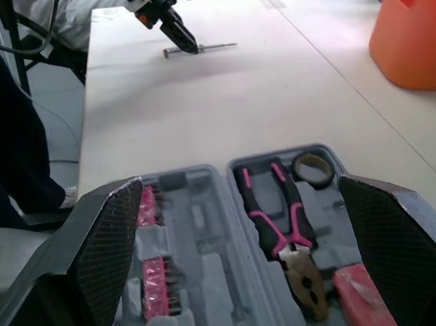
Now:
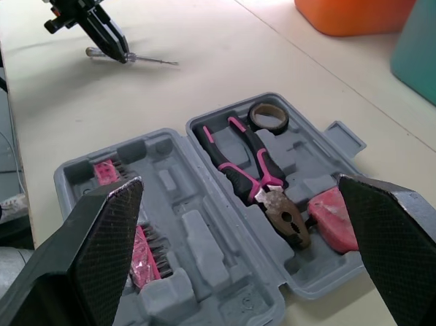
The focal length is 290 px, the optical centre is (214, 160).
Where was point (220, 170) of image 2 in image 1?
[250, 217]
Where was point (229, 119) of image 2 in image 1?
[271, 165]
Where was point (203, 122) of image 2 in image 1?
[245, 164]
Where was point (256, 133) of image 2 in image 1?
[296, 184]
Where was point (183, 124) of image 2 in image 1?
[225, 163]
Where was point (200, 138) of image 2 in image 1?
[238, 180]
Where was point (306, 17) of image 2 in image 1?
[378, 64]
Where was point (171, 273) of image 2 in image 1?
[180, 312]
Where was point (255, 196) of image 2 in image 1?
[279, 252]
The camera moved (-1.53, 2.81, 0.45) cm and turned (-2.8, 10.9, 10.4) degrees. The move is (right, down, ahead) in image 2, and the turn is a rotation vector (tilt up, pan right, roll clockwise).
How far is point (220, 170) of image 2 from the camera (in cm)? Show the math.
In image 1: (250, 217)
Lens distortion: small
With the camera's turn undone = (250, 217) rotated by (2.8, -10.9, -10.4) degrees = (203, 200)
Disparity in y = 200 - 170 = 30 px
Pixels from centre = 200 - 160 = 40 px
Depth = (focal length × move down - pixels from centre × move ahead) / disparity = (290 × 2.81 - 40 × 0.45) / 30 = (814.9 - 18) / 30 = 796.9 / 30 = 26.6 cm
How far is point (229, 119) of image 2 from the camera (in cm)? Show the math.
In image 1: (271, 165)
Lens distortion: small
With the camera's turn undone = (271, 165) rotated by (2.8, -10.9, -10.4) degrees = (214, 146)
Disparity in y = 146 - 119 = 27 px
Pixels from centre = 146 - 160 = -14 px
Depth = (focal length × move down - pixels from centre × move ahead) / disparity = (290 × 2.81 - (-14) × 0.45) / 27 = (814.9 - (-6.3)) / 27 = 821.2 / 27 = 30.4 cm
